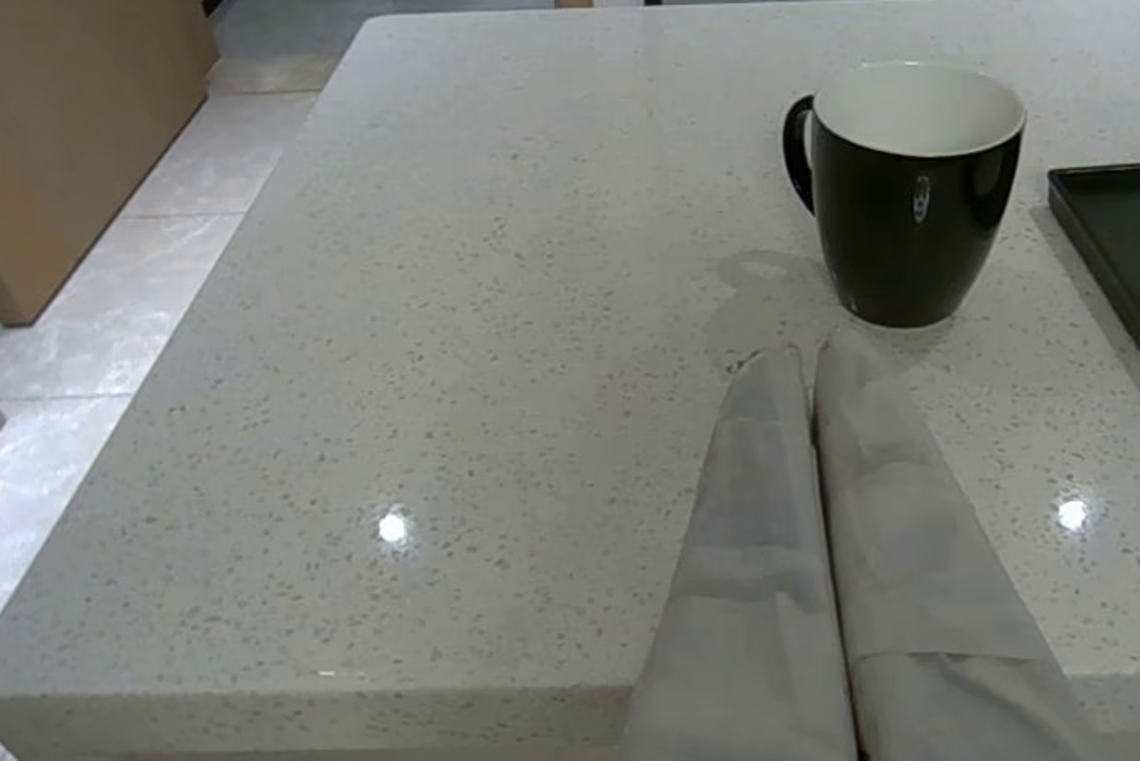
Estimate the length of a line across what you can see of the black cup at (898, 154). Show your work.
Actual span ~ 11.9 cm
Edges: (873, 322), (913, 62)
Apparent span = sqrt((913 - 873)**2 + (322 - 62)**2) = 263 px
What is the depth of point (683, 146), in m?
0.624
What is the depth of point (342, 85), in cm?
69.7
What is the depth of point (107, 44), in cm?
223.1
